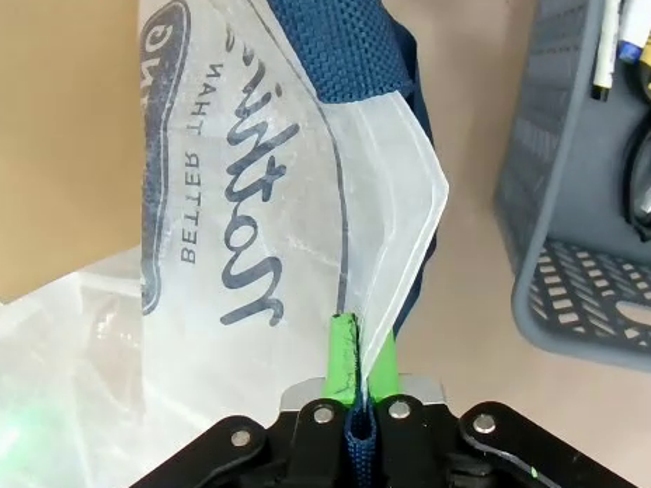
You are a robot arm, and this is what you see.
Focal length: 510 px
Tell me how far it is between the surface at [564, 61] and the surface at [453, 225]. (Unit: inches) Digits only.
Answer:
5.7
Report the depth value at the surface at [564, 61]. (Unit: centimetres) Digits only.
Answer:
18.7
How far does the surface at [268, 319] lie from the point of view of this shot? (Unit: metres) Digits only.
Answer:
0.145
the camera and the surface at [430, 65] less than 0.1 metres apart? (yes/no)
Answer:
no
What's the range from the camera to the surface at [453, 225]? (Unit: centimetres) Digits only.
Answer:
31.5
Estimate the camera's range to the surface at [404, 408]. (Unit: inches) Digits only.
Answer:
4.2
